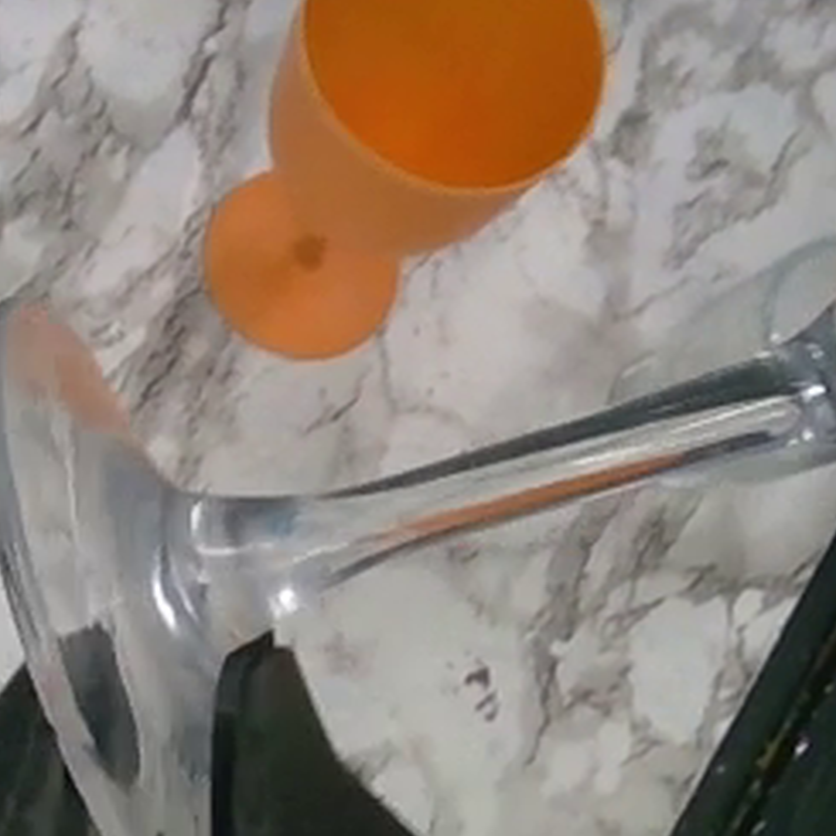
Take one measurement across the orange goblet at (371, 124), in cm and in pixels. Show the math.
True size ≈ 7.4 cm
Edge pixels: (275, 84), (527, 189)
Apparent size = √((527 − 275)² + (189 − 84)²) = 273 px
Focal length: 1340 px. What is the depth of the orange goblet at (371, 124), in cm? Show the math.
Distance = focal length × true size / apparent size = 1340 × 7.4 / 273 = 36.3 cm
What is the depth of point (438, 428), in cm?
50.4
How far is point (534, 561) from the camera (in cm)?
50.2
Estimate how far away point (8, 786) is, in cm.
10.0
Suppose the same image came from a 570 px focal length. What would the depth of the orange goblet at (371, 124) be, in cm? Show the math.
Distance = focal length × true size / apparent size = 570 × 7.4 / 273 = 15.5 cm
